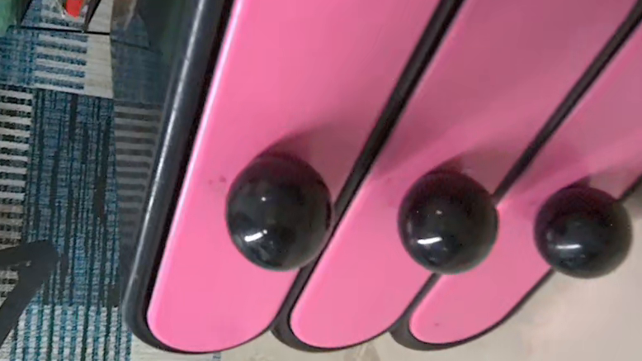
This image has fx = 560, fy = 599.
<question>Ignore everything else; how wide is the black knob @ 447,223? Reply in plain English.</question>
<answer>It measures about 2.9 centimetres.</answer>
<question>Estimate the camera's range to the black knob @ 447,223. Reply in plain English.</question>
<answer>About 17.1 centimetres.</answer>
